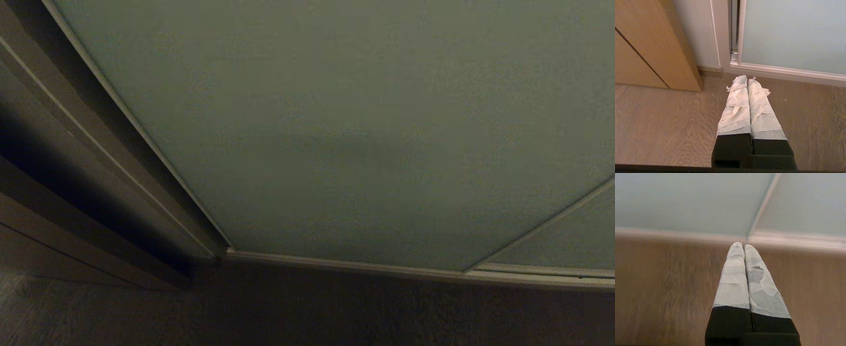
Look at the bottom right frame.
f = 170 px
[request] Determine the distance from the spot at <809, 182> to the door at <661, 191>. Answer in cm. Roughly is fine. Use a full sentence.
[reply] The straight-line distance between the spot at <809, 182> and the door at <661, 191> is 37 cm.
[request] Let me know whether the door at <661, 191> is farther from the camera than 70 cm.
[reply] Nope.
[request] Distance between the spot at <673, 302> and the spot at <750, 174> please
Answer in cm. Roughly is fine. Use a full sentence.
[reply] The distance of the spot at <673, 302> from the spot at <750, 174> is about 56 cm.
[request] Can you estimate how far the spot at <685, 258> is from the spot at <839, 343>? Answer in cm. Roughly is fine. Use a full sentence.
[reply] In the real scene, the spot at <839, 343> and the spot at <685, 258> are separated by 74 cm, point to point.
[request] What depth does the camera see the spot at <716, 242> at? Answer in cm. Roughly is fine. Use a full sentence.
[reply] Along the camera's viewing axis, the spot at <716, 242> is 76 cm out.
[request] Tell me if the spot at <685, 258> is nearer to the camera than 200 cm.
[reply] Yep.
